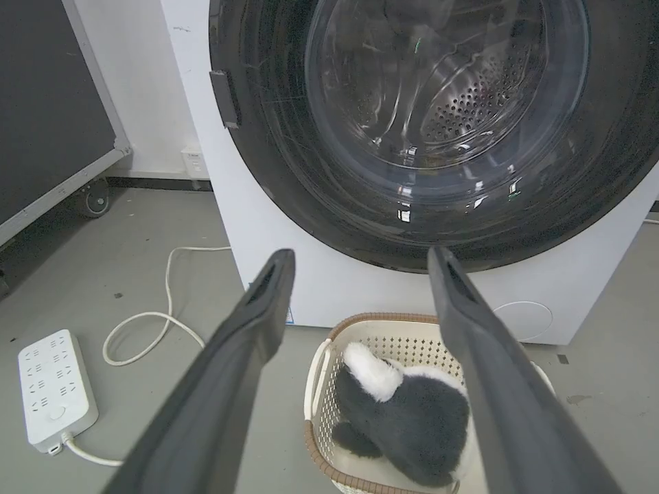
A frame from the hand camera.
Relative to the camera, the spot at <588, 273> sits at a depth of 46.7 cm.
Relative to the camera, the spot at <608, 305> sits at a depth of 67.4 cm.
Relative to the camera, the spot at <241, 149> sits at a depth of 42.3 cm.
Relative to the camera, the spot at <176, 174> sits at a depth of 120.3 cm.
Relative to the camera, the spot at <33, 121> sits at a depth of 85.3 cm.
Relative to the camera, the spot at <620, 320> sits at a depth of 64.2 cm.
